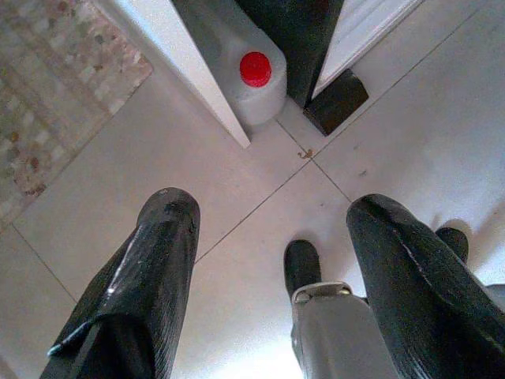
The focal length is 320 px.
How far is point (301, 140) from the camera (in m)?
0.655
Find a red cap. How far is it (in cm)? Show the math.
Location: (252, 75)
Endpoints: (256, 51), (256, 87)
Apparent size = 87 - 51 = 36 px
Physical size ≈ 4.8 cm
Depth = focal length × physical size / apparent size = 320 × 4.8 / 36 = 42.7 cm
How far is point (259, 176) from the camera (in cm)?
66.1
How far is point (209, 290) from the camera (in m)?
0.667
